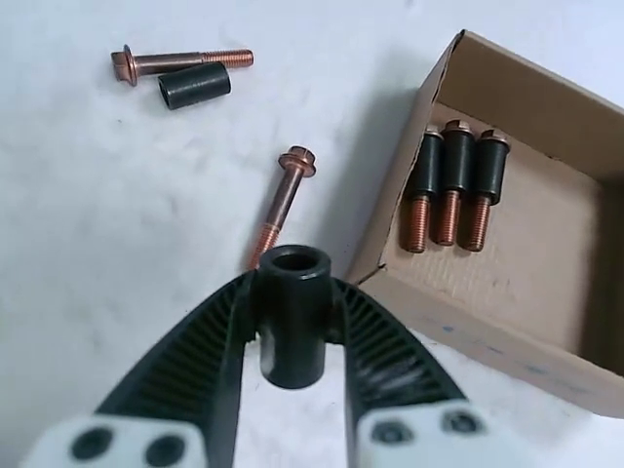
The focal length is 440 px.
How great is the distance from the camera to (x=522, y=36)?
315 millimetres

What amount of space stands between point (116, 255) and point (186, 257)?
3.0cm

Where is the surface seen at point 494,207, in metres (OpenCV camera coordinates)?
(0.098, -0.016, 0.251)

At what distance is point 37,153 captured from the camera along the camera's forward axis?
0.681ft

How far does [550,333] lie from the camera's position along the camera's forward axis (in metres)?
0.23

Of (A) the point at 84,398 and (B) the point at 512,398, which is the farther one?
(B) the point at 512,398

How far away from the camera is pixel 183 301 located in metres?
0.20

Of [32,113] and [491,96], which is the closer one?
[32,113]

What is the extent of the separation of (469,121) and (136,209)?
194 mm

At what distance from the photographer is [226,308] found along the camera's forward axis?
0.11 metres

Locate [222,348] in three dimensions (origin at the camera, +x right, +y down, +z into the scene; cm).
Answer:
(-2.3, 2.6, 10.0)

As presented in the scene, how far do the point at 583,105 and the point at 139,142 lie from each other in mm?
233

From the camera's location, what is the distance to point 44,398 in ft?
0.56

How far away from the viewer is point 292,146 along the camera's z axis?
239 millimetres

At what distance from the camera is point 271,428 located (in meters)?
0.18

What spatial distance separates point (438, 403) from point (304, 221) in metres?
0.15

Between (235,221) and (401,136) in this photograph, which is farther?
(401,136)
